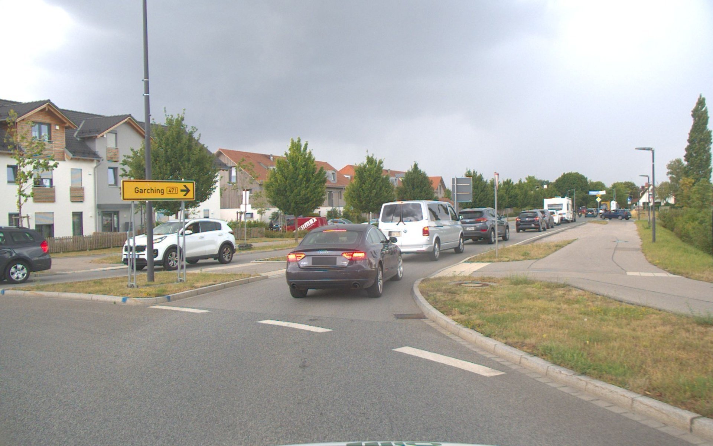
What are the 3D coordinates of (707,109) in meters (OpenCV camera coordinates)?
(45.34, -13.76, 78.65)

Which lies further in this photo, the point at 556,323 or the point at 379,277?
the point at 379,277

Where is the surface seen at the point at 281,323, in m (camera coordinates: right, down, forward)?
(-1.22, 1.49, 9.00)

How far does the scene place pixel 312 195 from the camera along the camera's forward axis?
40.7 metres

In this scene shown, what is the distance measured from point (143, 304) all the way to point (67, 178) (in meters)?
33.9

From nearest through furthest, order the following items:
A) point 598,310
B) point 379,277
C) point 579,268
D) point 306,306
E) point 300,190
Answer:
point 598,310 → point 306,306 → point 379,277 → point 579,268 → point 300,190

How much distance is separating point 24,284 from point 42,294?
355 cm

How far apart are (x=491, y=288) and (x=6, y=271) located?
13450 millimetres

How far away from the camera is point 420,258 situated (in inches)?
827

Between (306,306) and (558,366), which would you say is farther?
(306,306)

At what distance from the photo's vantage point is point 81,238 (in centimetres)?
3789

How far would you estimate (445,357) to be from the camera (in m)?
6.62

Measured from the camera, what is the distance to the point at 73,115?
47.4 m

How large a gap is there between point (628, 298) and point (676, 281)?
3.25 meters

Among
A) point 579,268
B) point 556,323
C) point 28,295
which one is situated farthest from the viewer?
point 579,268

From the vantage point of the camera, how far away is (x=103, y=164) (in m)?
44.3

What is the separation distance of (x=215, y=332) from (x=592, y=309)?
5645mm

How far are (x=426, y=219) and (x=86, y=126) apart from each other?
35568 mm

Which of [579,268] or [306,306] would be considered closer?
[306,306]

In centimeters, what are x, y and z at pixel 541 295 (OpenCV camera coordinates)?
(316, 128, 1058)

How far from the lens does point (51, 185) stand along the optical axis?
133ft

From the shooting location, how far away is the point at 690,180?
66.5m

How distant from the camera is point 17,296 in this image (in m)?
13.3
